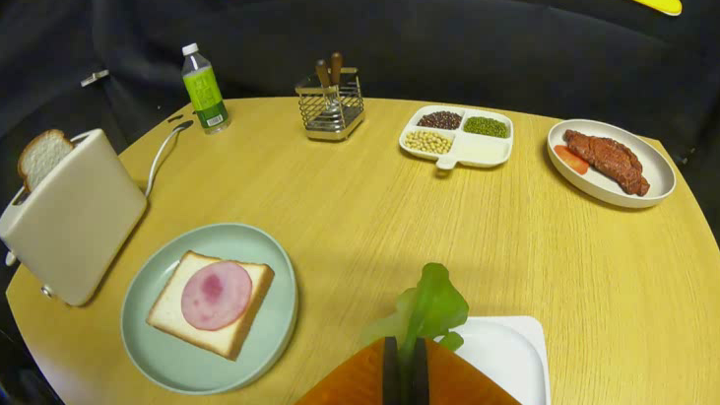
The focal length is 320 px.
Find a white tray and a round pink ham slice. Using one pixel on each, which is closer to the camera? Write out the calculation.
White tray: pixel (477, 149), depth ≈ 44.2 cm
Round pink ham slice: pixel (215, 295), depth ≈ 24.7 cm
Depths: 24.7 < 44.2
Closer to the camera: round pink ham slice
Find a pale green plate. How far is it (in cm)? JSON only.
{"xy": [179, 366], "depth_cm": 20.5}
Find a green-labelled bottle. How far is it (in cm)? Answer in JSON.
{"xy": [197, 70], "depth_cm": 46.2}
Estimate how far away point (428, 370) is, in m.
0.11
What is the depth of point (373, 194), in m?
0.40
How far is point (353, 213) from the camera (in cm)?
37.1
